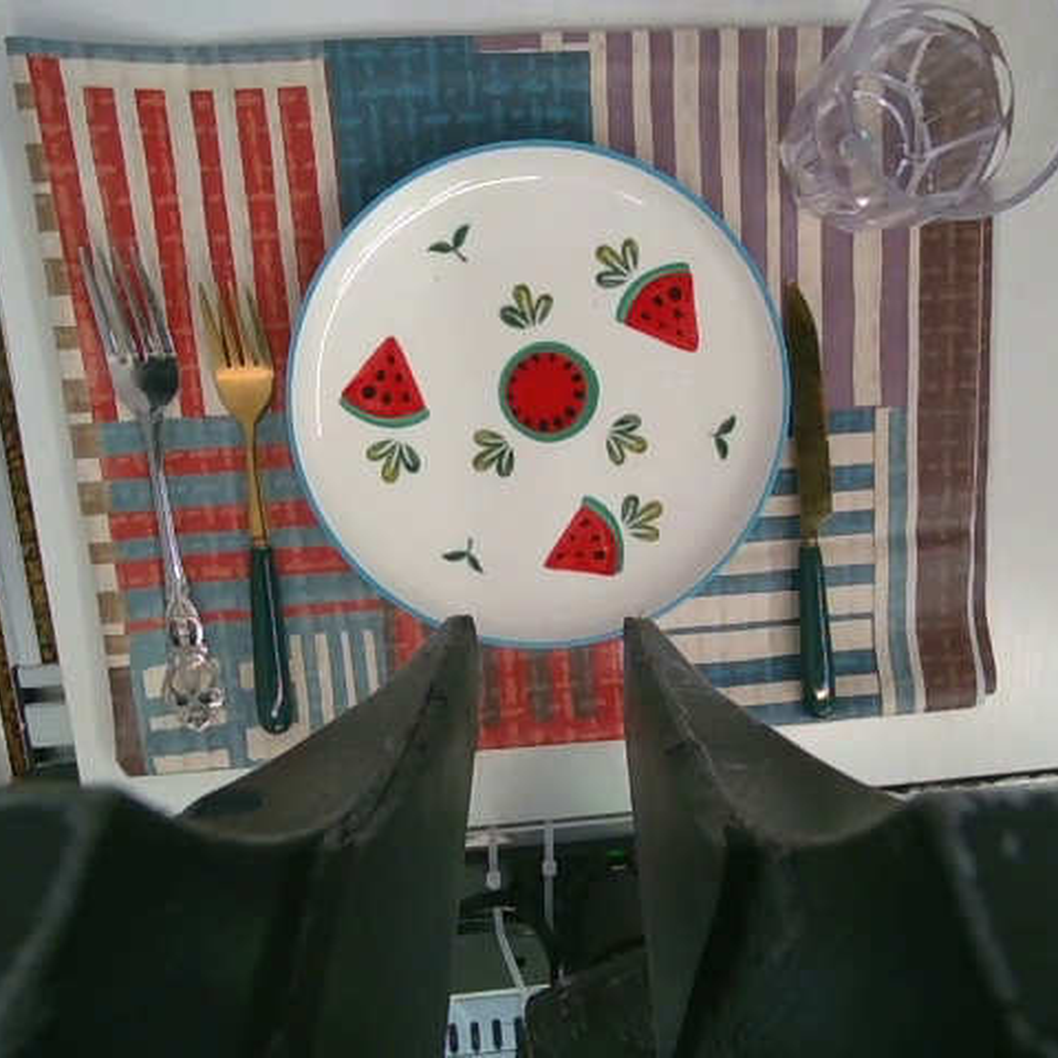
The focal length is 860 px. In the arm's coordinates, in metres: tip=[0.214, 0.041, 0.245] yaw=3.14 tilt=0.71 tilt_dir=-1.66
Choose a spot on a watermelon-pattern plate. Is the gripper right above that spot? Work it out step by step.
Watermelon-pattern plate: pixel (541, 358)
Going straight down, the gripper lands at: (519, 488)
Offset right in the picture ≈ 0.011 m
Offset up in the picture ≈ 0.055 m
Picture right, in the arm's axes = (cos(yaw), sin(yaw)) = (cos(3.14), sin(3.14)) = (-1.000, 0.002)
Picture up, in the arm's axes = (-sin(yaw), cos(yaw)) = (-0.002, -1.000)
Move = offset right × picture right + offset up × picture up = 0.011 × (-1.000, 0.002) + 0.055 × (-0.002, -1.000) = (-0.011, -0.055) m
New position = tip + move = (0.214, 0.041) + (-0.011, -0.055) = (0.203, -0.014) m
Length of the move = √((-0.011)² + (-0.055)²) = 0.056 m
Lined up (within 0.02 m)? 0.056 ≥ 0.02, so no
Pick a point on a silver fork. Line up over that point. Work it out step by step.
Silver fork: pixel (128, 318)
Going straight down, the gripper lands at: (519, 488)
Offset right in the picture ≈ -0.156 m
Offset up in the picture ≈ 0.073 m
Picture right, in the arm's axes = (cos(yaw), sin(yaw)) = (cos(3.14), sin(3.14)) = (-1.000, 0.002)
Picture up, in the arm's axes = (-sin(yaw), cos(yaw)) = (-0.002, -1.000)
Move = offset right × picture right + offset up × picture up = -0.156 × (-1.000, 0.002) + 0.073 × (-0.002, -1.000) = (0.156, -0.073) m
New position = tip + move = (0.214, 0.041) + (0.156, -0.073) = (0.370, -0.032) m
Length of the move = √(0.156² + (-0.073)²) = 0.172 m
Lined up to begin with (within 0.02 m)? 0.172 ≥ 0.02, so no
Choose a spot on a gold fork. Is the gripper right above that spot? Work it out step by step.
Gold fork: pixel (241, 362)
Going straight down, the gripper lands at: (519, 488)
Offset right in the picture ≈ -0.113 m
Offset up in the picture ≈ 0.055 m
Picture right, in the arm's axes = (cos(yaw), sin(yaw)) = (cos(3.14), sin(3.14)) = (-1.000, 0.002)
Picture up, in the arm's axes = (-sin(yaw), cos(yaw)) = (-0.002, -1.000)
Move = offset right × picture right + offset up × picture up = -0.113 × (-1.000, 0.002) + 0.055 × (-0.002, -1.000) = (0.113, -0.055) m
New position = tip + move = (0.214, 0.041) + (0.113, -0.055) = (0.327, -0.014) m
Length of the move = √(0.113² + (-0.055)²) = 0.126 m
Lined up (within 0.02 m)? 0.126 ≥ 0.02, so no
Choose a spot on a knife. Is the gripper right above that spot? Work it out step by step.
Knife: pixel (805, 358)
Going straight down, the gripper lands at: (519, 488)
Offset right in the picture ≈ 0.127 m
Offset up in the picture ≈ 0.054 m
Picture right, in the arm's axes = (cos(yaw), sin(yaw)) = (cos(3.14), sin(3.14)) = (-1.000, 0.002)
Picture up, in the arm's axes = (-sin(yaw), cos(yaw)) = (-0.002, -1.000)
Move = offset right × picture right + offset up × picture up = 0.127 × (-1.000, 0.002) + 0.054 × (-0.002, -1.000) = (-0.127, -0.054) m
New position = tip + move = (0.214, 0.041) + (-0.127, -0.054) = (0.087, -0.013) m
Length of the move = √((-0.127)² + (-0.054)²) = 0.138 m
Lined up (within 0.02 m)? 0.138 ≥ 0.02, so no
